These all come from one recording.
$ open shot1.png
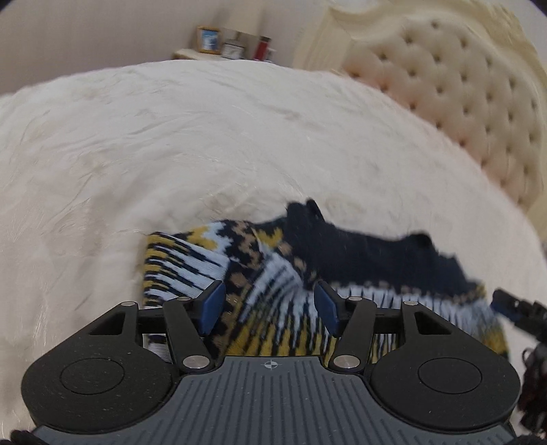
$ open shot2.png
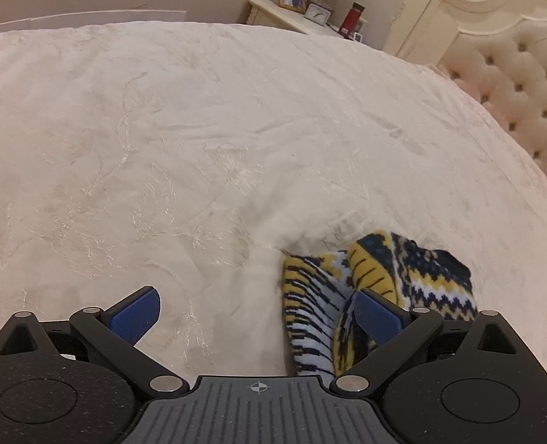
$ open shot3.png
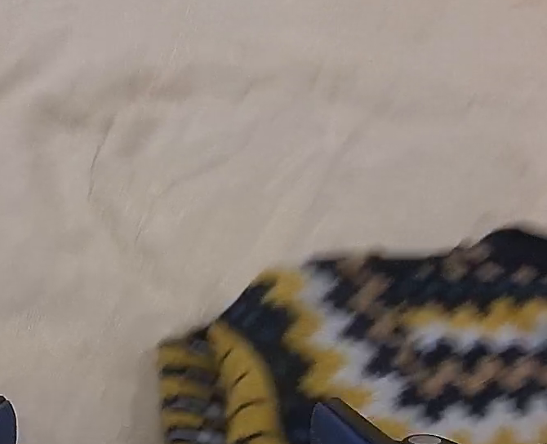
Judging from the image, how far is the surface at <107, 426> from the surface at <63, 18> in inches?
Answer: Just about 13in.
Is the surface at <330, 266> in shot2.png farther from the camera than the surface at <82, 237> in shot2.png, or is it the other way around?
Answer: That would be the surface at <330, 266> in shot2.png.
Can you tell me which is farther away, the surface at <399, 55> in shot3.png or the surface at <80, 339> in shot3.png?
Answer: The surface at <399, 55> in shot3.png is further.
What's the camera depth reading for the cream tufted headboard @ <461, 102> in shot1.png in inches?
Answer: That's 30in.
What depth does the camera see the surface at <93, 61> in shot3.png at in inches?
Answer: About 15in.
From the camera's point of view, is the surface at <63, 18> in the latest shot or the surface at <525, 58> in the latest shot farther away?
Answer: The surface at <525, 58> in the latest shot.
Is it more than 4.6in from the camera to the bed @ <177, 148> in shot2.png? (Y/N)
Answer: Y
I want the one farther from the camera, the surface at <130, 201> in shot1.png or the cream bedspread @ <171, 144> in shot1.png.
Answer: The cream bedspread @ <171, 144> in shot1.png.
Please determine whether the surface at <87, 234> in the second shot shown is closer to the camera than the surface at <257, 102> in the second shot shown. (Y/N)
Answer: Y
